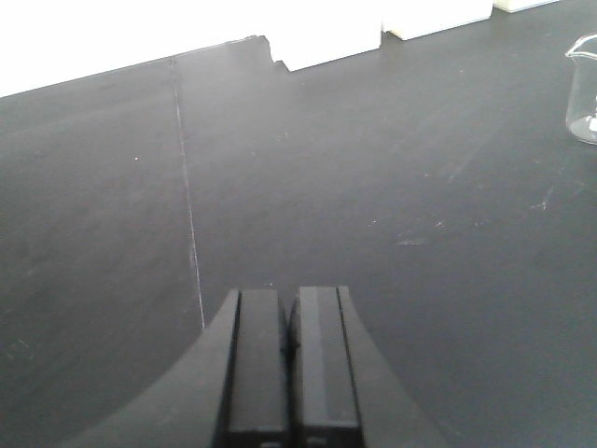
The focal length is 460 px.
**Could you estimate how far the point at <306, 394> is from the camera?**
77 mm

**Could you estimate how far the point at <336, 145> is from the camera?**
441 mm

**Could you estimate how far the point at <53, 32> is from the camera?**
699 mm

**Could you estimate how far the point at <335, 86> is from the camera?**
545 mm

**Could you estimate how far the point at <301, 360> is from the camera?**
86 mm

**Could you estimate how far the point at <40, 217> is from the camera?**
428 mm

